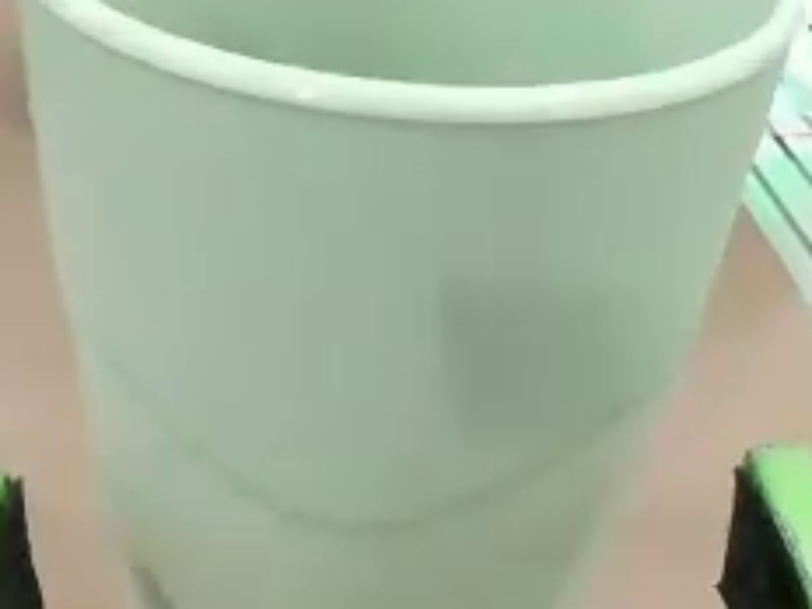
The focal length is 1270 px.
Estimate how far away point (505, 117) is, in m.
0.102
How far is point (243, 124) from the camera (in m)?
0.104
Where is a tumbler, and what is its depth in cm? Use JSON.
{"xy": [404, 327], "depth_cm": 11.3}
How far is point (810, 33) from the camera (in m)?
0.737
